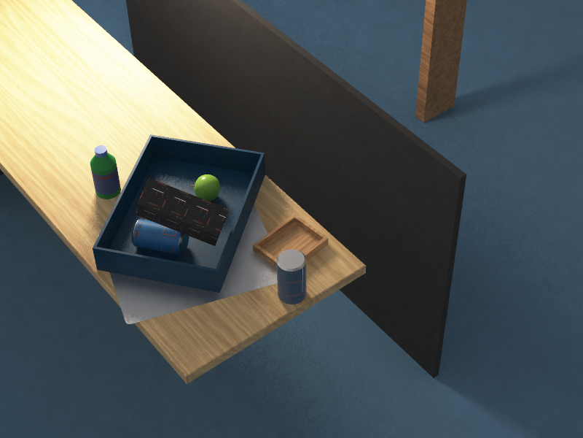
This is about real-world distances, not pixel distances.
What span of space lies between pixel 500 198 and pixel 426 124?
1.423 ft

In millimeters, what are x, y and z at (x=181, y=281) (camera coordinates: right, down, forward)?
(-253, 143, 2526)

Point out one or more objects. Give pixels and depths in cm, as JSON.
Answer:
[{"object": "can", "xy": [291, 277], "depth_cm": 242.0}]

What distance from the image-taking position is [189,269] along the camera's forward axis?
2.488m

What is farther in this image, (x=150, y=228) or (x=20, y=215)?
(x=20, y=215)

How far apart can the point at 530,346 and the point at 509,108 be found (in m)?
1.077

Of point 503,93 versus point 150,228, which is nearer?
point 150,228

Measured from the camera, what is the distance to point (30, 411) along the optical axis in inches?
122.60

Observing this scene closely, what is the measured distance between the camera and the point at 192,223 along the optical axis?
249.0cm

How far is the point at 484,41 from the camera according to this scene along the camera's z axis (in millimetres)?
4264

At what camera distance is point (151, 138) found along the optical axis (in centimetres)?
278.0

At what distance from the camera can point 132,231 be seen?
2.652m

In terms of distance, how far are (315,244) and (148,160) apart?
507 millimetres

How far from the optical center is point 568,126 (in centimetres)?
391.8

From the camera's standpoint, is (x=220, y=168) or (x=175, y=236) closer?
(x=175, y=236)

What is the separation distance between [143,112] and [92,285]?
72.0 cm

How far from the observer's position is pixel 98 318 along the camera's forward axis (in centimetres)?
334.2

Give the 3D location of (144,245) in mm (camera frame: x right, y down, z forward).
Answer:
(-344, 62, 2579)
